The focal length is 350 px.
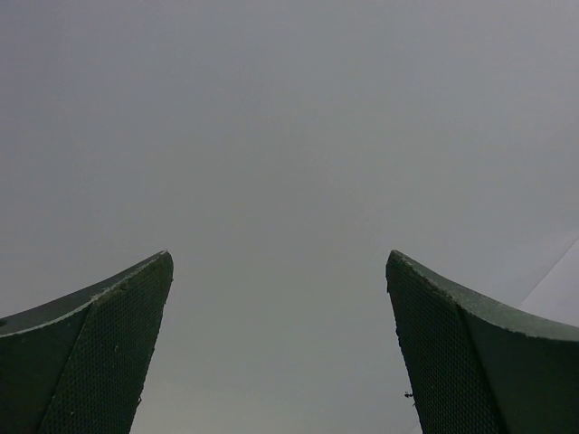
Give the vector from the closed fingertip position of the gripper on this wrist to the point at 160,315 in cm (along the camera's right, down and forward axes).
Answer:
(-4.6, 1.4, -0.8)

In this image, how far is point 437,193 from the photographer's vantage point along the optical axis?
63.3 cm

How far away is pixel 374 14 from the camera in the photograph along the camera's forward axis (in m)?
0.50

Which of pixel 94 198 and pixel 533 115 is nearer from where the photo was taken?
pixel 94 198

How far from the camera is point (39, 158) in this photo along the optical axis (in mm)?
449

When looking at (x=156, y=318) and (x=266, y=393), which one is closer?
(x=156, y=318)

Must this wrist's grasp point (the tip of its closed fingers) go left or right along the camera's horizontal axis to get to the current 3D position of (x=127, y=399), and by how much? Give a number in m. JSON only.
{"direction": "left", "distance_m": 0.045}

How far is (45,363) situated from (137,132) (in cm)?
45.1

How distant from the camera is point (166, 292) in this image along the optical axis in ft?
0.48

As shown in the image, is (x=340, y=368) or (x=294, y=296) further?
(x=340, y=368)

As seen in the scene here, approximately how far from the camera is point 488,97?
592 millimetres

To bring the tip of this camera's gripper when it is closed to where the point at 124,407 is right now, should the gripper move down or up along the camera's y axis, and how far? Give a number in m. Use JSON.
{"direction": "down", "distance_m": 0.034}

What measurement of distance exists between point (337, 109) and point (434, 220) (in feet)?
0.93

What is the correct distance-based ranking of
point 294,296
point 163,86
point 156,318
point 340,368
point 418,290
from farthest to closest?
1. point 340,368
2. point 294,296
3. point 163,86
4. point 156,318
5. point 418,290

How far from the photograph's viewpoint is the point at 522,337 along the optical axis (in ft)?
0.21

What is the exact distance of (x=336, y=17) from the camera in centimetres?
49.2

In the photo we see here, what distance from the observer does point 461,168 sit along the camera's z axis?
0.63m

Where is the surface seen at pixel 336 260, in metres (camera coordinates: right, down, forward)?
(0.072, 0.072, 0.621)

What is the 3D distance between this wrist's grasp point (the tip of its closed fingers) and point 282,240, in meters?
0.43

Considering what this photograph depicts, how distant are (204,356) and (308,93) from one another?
0.47m

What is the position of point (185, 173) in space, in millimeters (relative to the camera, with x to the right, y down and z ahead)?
(-157, -67, 505)

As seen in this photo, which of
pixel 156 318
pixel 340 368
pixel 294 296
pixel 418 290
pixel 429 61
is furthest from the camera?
pixel 340 368

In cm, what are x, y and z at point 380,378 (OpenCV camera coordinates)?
(18.2, 33.9, 74.8)

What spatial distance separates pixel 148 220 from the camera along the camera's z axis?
1.676 ft

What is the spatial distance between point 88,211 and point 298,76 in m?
0.35

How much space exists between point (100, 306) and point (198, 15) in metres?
0.46

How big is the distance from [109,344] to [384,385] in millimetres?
773
